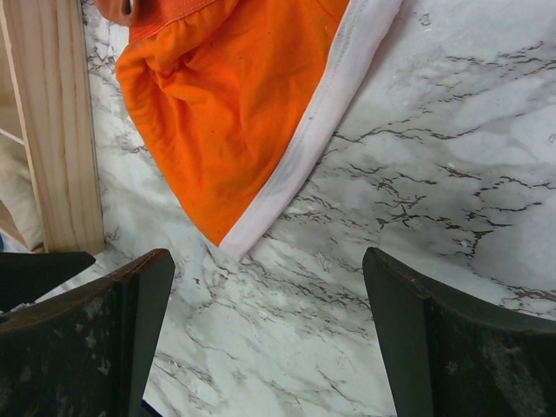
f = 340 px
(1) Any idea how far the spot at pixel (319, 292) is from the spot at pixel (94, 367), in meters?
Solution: A string stretched from the spot at pixel (319, 292) to the spot at pixel (94, 367) would measure 0.134 m.
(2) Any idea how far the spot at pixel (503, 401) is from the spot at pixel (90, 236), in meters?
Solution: A string stretched from the spot at pixel (503, 401) to the spot at pixel (90, 236) would measure 0.325 m.
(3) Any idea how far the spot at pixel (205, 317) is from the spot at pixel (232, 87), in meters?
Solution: A string stretched from the spot at pixel (205, 317) to the spot at pixel (232, 87) would measure 0.180 m.
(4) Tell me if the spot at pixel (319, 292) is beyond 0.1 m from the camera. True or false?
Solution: True
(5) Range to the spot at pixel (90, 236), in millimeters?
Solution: The spot at pixel (90, 236) sits 306 mm from the camera.
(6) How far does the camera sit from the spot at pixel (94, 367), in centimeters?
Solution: The distance from the camera to the spot at pixel (94, 367) is 8.6 cm.
